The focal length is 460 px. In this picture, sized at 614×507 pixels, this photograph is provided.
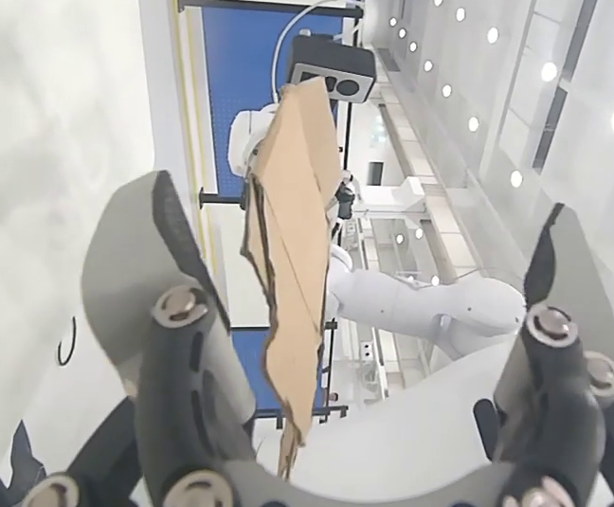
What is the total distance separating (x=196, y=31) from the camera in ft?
9.425

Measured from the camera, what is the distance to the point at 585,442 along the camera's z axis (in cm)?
6.4

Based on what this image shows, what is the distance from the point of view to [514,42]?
5.988 m

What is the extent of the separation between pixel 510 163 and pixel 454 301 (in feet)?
21.915

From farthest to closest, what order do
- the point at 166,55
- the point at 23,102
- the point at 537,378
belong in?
the point at 166,55 → the point at 23,102 → the point at 537,378

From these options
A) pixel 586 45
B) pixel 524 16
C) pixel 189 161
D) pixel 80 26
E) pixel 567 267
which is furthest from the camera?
pixel 524 16

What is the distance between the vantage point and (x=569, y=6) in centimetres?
513.6

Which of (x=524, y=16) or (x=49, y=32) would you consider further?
(x=524, y=16)

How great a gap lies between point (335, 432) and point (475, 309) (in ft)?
0.888

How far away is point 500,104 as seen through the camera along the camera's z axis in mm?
6412

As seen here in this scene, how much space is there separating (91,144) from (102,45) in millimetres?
118

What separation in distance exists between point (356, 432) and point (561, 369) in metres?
0.497

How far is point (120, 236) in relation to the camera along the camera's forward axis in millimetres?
107

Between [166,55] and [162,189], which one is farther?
[166,55]

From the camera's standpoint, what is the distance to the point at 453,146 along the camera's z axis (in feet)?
25.174

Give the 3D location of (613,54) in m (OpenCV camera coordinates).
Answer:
(3.544, -2.296, 4.575)

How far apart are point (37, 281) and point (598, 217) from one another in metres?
5.913

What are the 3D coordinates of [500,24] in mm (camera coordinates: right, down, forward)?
(2981, -3556, 6370)

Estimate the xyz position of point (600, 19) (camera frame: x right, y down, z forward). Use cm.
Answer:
(349.8, -279.7, 469.9)

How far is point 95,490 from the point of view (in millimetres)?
82

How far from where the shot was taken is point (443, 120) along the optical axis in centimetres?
785.1

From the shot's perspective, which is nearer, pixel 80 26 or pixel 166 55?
pixel 80 26

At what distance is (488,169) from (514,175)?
0.524 metres
